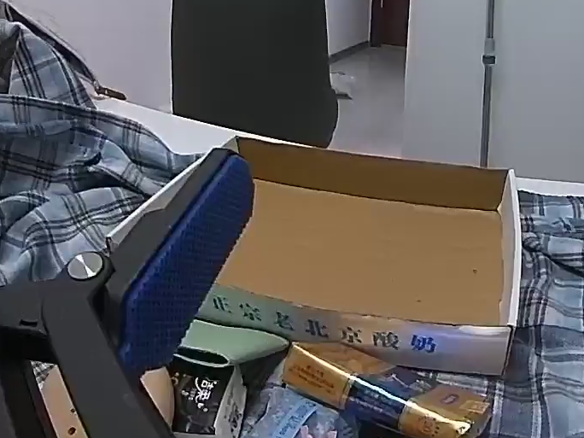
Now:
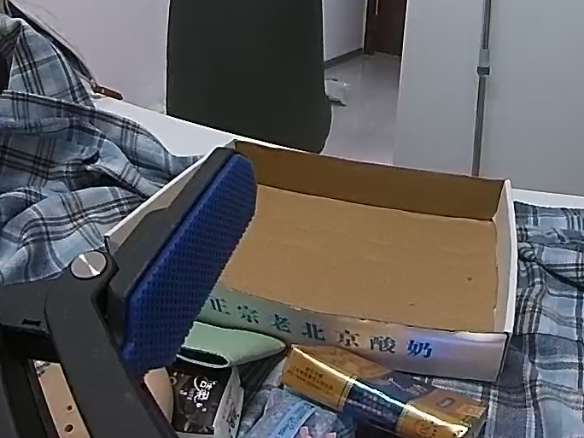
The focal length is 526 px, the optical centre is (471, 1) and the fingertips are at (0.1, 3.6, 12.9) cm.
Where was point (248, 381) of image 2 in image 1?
[251, 379]
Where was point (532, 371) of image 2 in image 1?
[538, 365]
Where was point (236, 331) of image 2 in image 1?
[238, 330]
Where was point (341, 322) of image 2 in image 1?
[343, 318]
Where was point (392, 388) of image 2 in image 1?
[395, 385]
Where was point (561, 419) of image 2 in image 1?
[567, 413]
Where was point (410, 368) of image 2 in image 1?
[414, 363]
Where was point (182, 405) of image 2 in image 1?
[183, 405]
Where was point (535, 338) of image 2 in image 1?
[541, 330]
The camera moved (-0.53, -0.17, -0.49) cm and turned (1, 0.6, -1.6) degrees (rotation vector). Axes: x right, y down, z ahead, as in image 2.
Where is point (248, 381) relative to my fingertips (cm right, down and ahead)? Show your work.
Same point in image 1: (251, 379)
Lens distortion: too large to triangulate
Depth by eye: about 19.3 cm
Right of the camera: about -11.1 cm
Down from the camera: about 18.9 cm
From the fingertips = (right, down, depth) - fingertips = (-11.1, 18.9, 19.3) - (0.1, 3.6, 12.9) = (-11.2, 15.3, 6.4) cm
Between the fingers? no
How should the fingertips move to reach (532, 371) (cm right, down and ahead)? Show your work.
Same point in image 1: (538, 365)
Lens distortion: too large to triangulate
Depth by eye: about 23.1 cm
Right of the camera: about 3.3 cm
Down from the camera: about 20.0 cm
From the fingertips = (right, down, depth) - fingertips = (3.3, 20.0, 23.1) - (0.1, 3.6, 12.9) = (3.2, 16.4, 10.2) cm
Between the fingers? no
